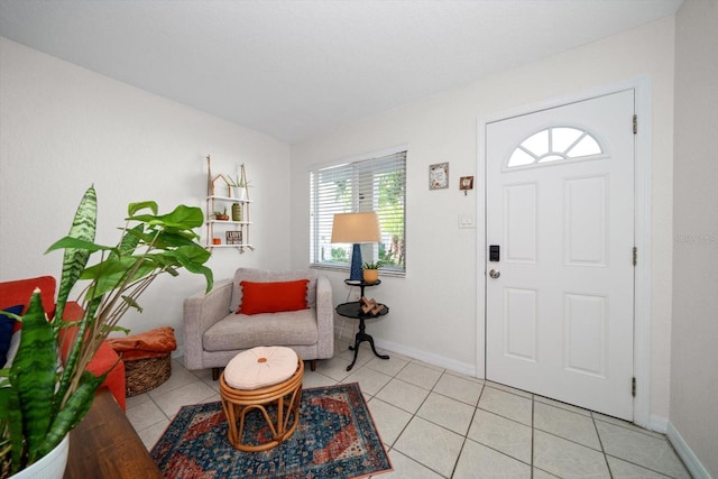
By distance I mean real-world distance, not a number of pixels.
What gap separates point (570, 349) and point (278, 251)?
2.90m

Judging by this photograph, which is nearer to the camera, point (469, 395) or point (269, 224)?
point (469, 395)

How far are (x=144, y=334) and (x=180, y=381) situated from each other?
17.9 inches

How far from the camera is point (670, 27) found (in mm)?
1469

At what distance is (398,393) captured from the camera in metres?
1.88

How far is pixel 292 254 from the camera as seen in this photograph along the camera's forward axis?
3.39 meters

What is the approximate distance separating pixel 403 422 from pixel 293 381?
0.73 metres

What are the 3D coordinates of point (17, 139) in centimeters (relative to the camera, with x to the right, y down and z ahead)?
(-219, -64, 169)

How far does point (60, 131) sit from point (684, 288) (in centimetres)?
392

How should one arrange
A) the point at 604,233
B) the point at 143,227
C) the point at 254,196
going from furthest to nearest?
the point at 254,196, the point at 604,233, the point at 143,227

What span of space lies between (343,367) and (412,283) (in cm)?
94

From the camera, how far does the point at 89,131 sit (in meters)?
1.95

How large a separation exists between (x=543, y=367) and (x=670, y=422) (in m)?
0.59

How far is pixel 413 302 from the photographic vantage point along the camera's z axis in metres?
2.42

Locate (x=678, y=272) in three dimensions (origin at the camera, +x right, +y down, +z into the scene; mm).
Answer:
(1719, 175, 1420)

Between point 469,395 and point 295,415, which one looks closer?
point 295,415

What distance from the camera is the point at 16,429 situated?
521 millimetres

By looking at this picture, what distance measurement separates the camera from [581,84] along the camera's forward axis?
5.56 feet

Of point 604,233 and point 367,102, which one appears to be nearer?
point 604,233

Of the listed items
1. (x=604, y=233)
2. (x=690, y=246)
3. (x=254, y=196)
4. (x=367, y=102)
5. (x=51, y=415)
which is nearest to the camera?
(x=51, y=415)

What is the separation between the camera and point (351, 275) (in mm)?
2432

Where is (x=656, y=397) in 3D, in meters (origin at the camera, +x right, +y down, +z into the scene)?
(1.71, 0.91, 1.51)

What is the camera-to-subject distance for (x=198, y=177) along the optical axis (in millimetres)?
2541
